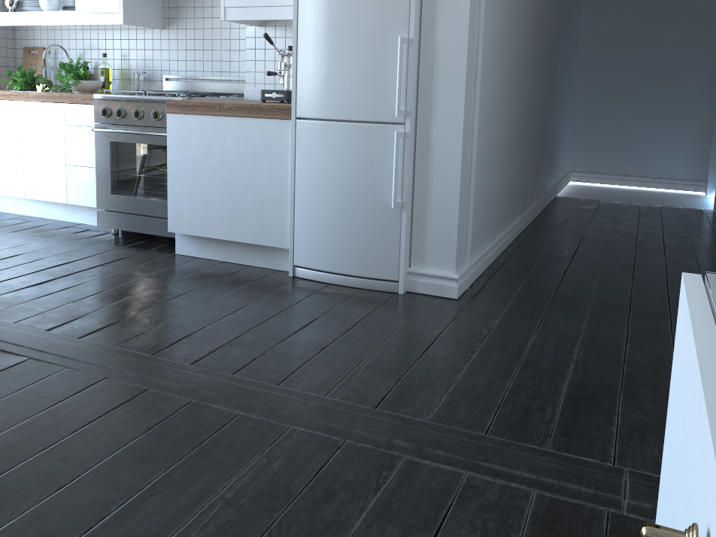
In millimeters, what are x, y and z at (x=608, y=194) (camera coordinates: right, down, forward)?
(2568, -761, 6759)

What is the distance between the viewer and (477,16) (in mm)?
2983

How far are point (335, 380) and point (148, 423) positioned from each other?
24.2 inches

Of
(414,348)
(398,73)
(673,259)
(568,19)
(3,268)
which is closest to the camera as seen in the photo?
(414,348)

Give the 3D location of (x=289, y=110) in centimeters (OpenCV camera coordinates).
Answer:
(-34, -79, 323)

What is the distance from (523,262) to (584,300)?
702mm

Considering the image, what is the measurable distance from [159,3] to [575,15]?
4236mm

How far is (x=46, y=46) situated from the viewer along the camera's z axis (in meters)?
4.87

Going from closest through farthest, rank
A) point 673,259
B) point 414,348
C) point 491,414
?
point 491,414 → point 414,348 → point 673,259

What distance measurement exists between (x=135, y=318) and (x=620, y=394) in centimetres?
189

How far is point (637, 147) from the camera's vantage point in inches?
279

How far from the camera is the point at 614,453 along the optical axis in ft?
6.38

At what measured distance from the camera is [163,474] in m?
1.73

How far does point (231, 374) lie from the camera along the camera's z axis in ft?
7.57

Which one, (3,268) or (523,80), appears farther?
(523,80)

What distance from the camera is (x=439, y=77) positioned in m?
2.96

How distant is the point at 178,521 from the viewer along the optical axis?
1.57m

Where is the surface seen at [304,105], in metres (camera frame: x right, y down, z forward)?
(-0.26, -0.80, 3.19)

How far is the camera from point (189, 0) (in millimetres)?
4274

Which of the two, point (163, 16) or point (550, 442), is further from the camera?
point (163, 16)

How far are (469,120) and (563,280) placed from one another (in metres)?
1.05

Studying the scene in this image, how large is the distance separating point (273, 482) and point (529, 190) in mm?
3707

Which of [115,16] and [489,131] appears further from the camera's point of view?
[115,16]
